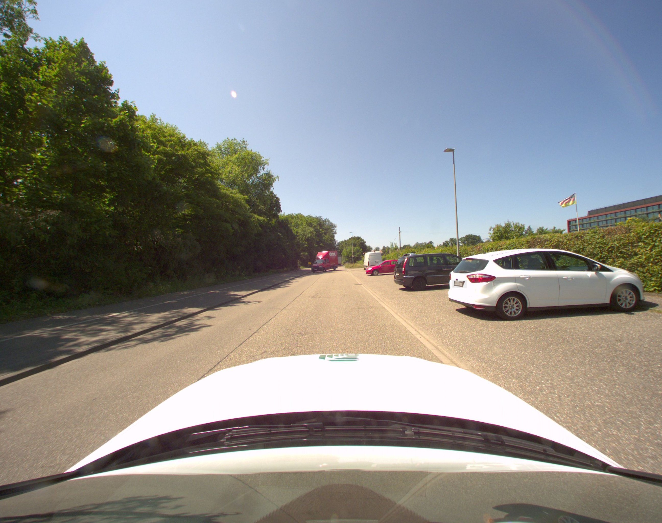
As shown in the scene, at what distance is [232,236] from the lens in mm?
23178

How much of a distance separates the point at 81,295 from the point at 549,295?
17.8 m

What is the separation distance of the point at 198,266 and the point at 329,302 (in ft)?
46.4

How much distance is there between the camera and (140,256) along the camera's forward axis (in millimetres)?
14358

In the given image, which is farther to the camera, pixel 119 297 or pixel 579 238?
pixel 119 297

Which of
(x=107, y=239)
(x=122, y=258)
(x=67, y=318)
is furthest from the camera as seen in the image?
(x=122, y=258)

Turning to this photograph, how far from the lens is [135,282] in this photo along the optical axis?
1200cm

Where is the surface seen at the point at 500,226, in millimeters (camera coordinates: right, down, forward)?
(10923, -2164, 16433)

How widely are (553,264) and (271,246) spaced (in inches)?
1448

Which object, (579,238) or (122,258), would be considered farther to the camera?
(122,258)

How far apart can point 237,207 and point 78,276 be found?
1558 centimetres

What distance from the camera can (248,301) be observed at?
11054mm

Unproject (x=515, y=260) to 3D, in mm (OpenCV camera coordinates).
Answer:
(4944, 10, 6796)

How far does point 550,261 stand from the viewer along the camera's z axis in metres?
5.85

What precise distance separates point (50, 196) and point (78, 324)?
568 cm

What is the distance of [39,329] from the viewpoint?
6.45 metres

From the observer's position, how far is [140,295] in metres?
11.9

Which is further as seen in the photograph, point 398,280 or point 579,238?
point 398,280

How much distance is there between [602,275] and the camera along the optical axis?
5.78 metres

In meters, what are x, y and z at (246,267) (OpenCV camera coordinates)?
(-9.64, 0.79, 26.63)

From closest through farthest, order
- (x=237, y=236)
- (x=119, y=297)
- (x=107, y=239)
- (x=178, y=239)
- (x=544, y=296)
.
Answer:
(x=544, y=296) → (x=119, y=297) → (x=107, y=239) → (x=178, y=239) → (x=237, y=236)

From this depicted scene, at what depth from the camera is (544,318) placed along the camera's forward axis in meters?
5.56

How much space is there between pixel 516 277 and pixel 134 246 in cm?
1754
